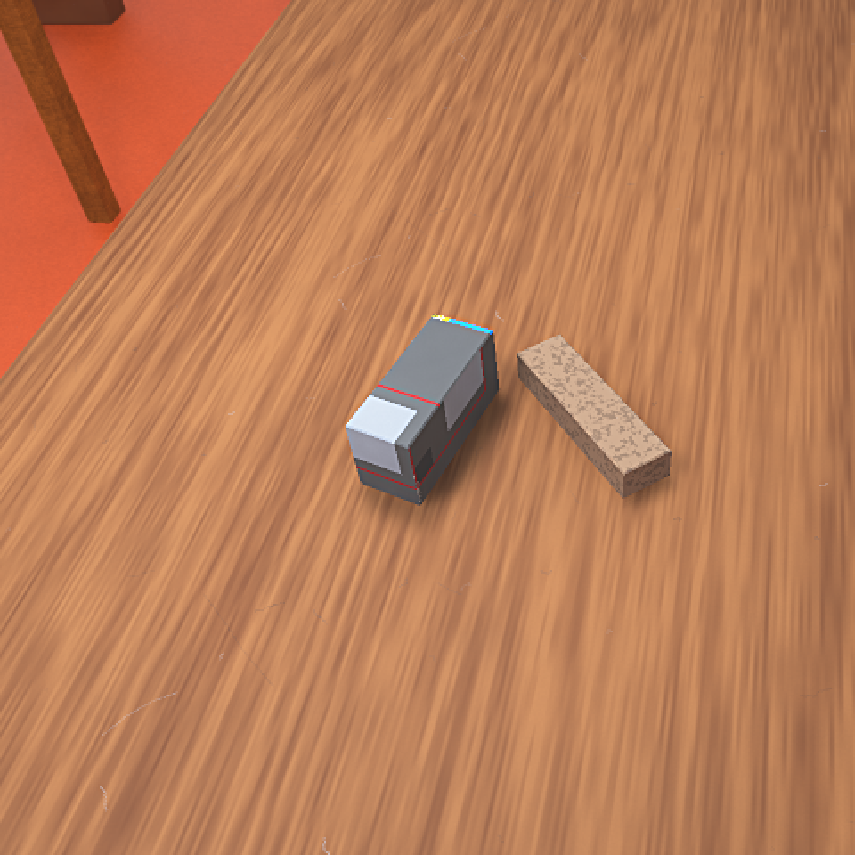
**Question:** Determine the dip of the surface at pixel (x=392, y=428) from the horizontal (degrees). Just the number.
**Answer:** 0

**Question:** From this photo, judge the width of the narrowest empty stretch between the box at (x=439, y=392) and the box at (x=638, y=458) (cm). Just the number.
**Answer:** 1.3

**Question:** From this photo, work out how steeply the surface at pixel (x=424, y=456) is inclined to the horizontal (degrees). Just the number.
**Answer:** 90

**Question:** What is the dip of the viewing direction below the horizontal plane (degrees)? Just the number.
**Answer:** 47

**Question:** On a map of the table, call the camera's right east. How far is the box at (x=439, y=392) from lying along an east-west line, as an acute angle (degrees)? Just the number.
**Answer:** 60

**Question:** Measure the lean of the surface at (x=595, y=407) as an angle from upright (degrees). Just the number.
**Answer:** 90

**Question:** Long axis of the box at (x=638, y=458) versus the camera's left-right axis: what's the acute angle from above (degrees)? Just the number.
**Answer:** 63

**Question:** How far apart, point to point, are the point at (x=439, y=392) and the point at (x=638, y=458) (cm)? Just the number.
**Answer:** 9.4

